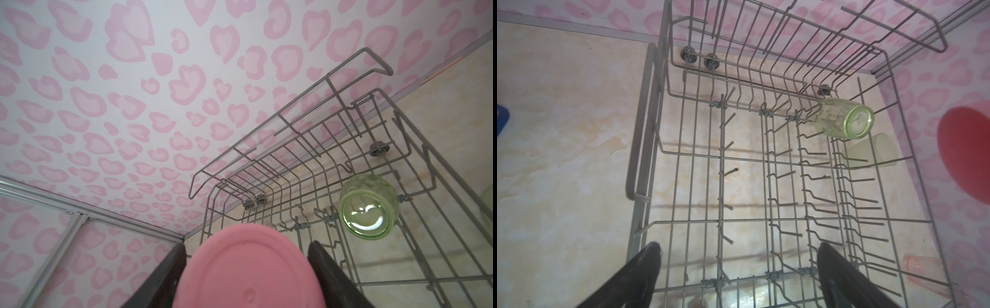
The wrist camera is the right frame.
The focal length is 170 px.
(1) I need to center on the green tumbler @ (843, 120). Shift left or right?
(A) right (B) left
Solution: (A) right
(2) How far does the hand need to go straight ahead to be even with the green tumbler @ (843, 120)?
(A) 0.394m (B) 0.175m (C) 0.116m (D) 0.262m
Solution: (D) 0.262m
